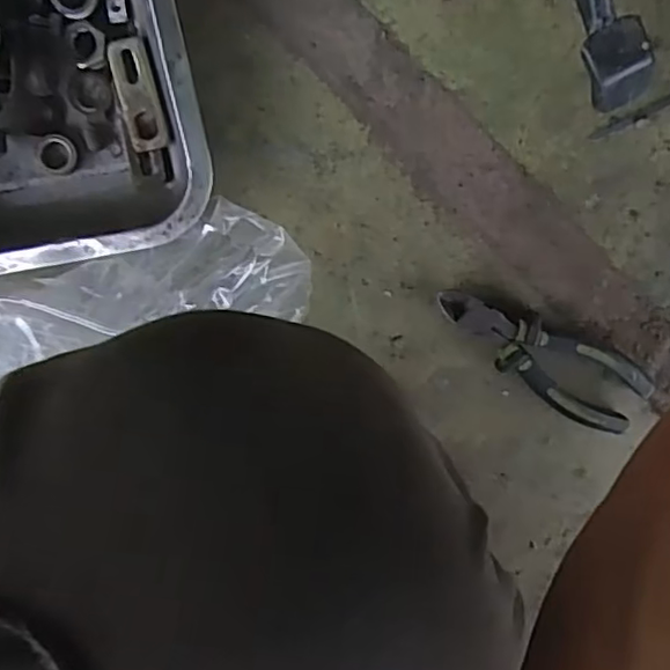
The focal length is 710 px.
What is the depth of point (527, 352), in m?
0.44
